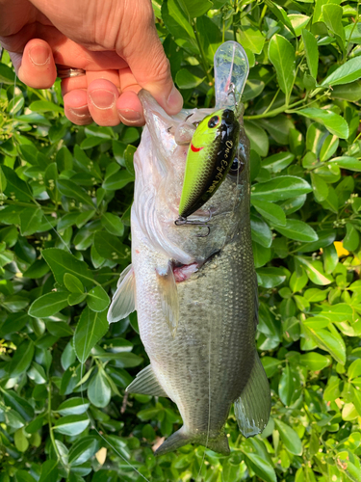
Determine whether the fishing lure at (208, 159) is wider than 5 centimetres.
nope

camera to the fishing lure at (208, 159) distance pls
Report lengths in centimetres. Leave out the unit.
20.9

